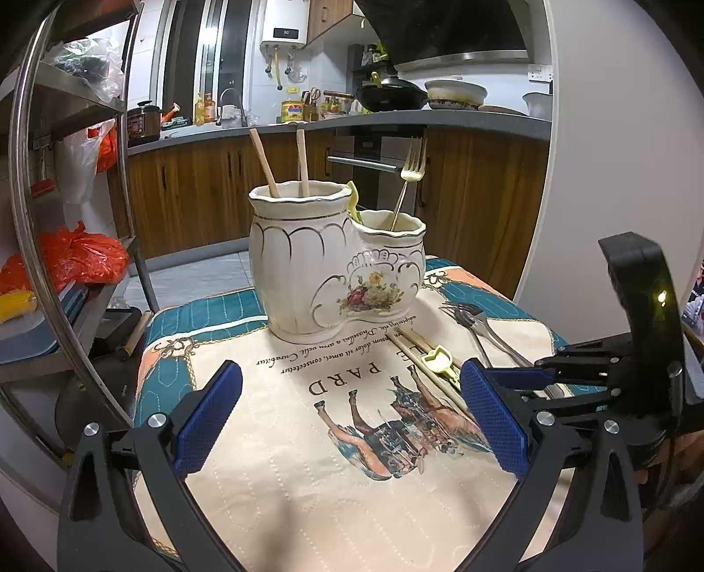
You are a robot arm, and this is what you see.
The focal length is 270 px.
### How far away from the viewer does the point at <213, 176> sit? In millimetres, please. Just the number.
1312

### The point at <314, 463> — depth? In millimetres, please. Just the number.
143

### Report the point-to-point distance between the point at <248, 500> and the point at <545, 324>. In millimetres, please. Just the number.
493

